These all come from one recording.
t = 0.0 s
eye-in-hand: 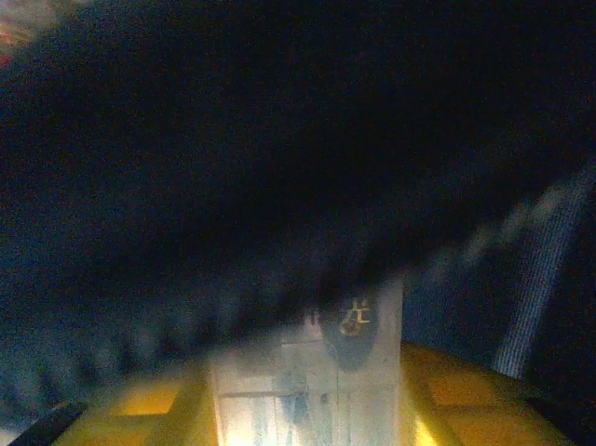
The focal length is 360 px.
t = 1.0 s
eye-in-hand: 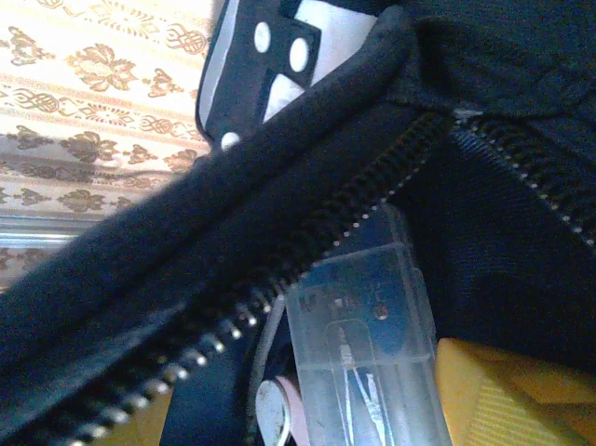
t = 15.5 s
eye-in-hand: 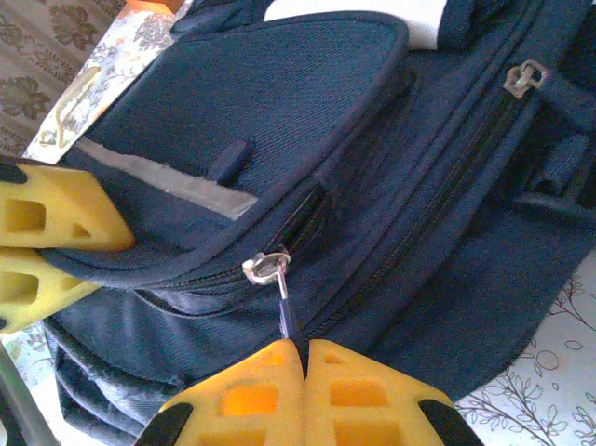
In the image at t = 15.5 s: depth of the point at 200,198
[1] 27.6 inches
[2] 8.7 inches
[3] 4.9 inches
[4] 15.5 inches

[3]

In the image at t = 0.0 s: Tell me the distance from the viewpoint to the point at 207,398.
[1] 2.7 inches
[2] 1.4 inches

[1]

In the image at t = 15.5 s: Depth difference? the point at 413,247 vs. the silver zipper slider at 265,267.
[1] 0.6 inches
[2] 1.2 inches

[2]

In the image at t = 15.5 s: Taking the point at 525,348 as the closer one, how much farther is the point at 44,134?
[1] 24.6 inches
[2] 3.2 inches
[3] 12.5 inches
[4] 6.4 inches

[3]

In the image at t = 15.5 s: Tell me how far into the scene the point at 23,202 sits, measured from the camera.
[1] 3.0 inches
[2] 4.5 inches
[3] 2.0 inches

[2]

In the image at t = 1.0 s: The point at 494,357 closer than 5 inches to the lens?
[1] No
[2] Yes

[2]

